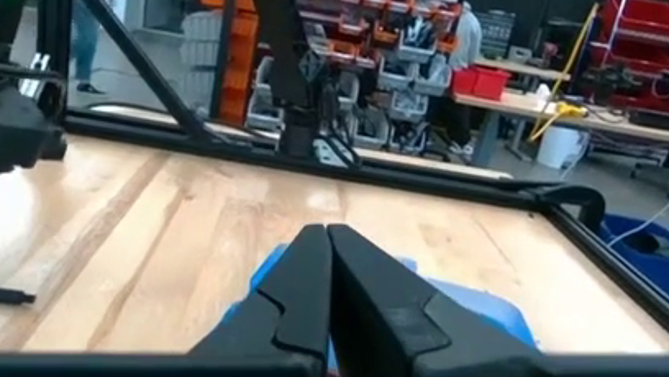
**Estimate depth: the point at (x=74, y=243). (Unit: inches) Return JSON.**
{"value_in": 18.2}

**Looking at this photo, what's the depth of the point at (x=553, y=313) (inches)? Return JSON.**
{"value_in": 21.6}

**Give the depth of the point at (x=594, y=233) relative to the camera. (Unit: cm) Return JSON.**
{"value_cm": 74.2}

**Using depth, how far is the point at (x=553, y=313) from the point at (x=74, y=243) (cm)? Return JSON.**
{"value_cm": 45.9}

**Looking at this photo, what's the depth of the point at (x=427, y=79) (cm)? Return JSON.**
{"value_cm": 240.7}

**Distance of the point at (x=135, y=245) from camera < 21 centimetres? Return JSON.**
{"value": false}

